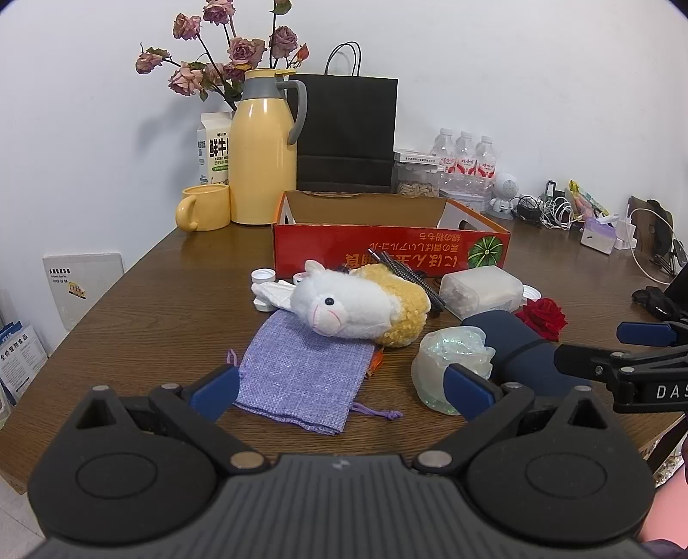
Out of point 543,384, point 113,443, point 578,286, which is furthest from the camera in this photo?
point 578,286

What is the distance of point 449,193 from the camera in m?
0.74

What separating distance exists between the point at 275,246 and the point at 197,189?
0.34 meters

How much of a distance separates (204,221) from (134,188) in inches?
17.77

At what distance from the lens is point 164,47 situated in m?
0.60

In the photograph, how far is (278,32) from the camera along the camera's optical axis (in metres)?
0.49

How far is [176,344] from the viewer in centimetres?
27.1

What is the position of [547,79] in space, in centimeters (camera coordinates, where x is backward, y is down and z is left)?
(-68.9, -65.1, -63.9)

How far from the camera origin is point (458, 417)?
0.703 ft

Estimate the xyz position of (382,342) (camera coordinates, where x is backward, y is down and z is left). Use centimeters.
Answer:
(-26.7, 4.6, -3.4)

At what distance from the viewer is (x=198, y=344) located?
0.27 m

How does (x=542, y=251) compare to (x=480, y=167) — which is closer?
(x=542, y=251)

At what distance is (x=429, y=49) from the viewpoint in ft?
2.18

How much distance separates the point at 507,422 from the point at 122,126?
41.49 inches

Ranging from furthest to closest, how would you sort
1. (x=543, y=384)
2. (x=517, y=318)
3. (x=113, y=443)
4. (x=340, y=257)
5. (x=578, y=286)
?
1. (x=578, y=286)
2. (x=340, y=257)
3. (x=517, y=318)
4. (x=543, y=384)
5. (x=113, y=443)

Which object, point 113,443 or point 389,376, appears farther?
point 389,376

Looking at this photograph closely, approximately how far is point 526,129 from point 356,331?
91.5 centimetres

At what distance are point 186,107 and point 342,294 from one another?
2.597ft

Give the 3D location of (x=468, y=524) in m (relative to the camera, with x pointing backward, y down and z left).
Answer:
(-0.040, 0.039, -0.021)

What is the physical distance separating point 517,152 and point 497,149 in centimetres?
7.3

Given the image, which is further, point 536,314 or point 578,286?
point 578,286

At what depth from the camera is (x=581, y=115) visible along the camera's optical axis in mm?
736

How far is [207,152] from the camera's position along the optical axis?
0.60 meters
